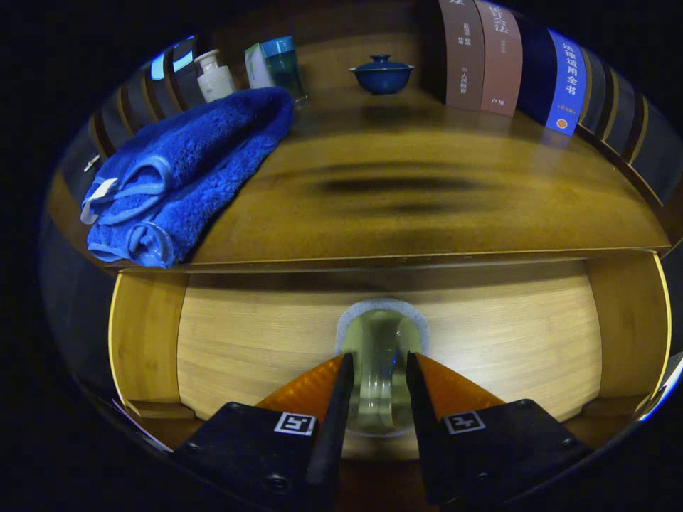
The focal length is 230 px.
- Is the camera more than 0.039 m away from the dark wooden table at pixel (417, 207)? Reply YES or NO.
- YES.
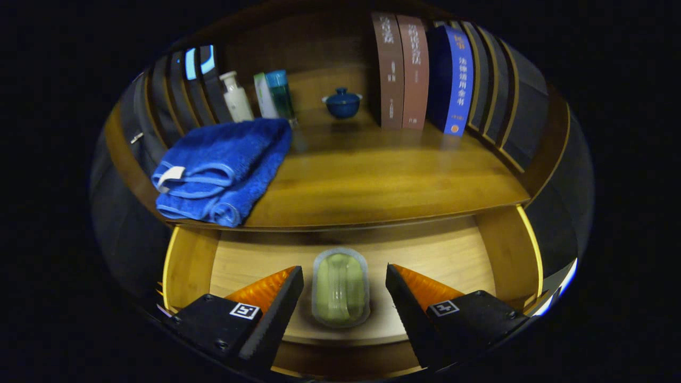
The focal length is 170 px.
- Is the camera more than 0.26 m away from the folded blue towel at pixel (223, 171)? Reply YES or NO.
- NO.
